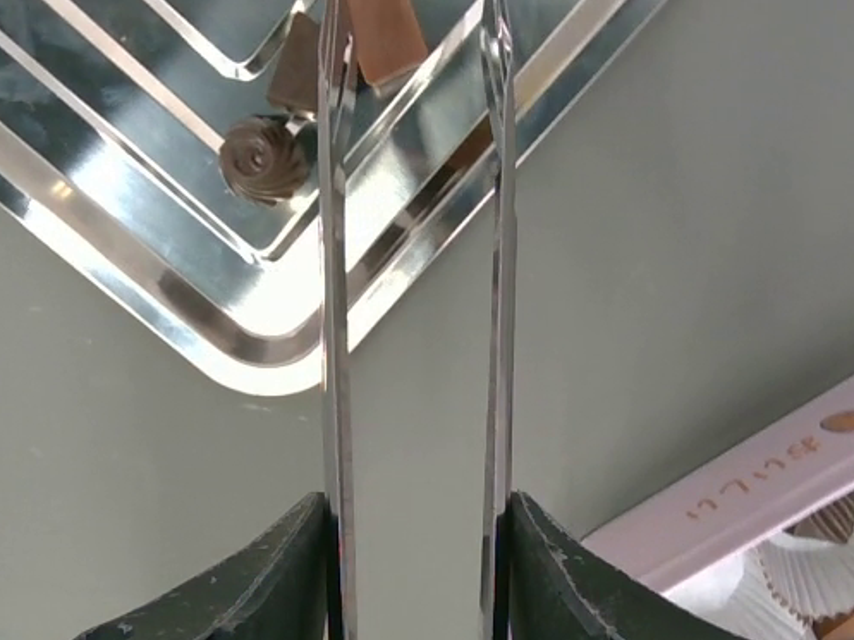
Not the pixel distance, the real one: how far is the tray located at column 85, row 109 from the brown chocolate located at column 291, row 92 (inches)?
~3.2 in
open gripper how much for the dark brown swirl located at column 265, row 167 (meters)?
~0.027 m
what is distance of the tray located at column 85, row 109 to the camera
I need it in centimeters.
~23.0 cm
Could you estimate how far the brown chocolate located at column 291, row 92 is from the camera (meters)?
~0.206 m
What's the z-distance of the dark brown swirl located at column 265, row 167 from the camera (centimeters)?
~22.0 cm
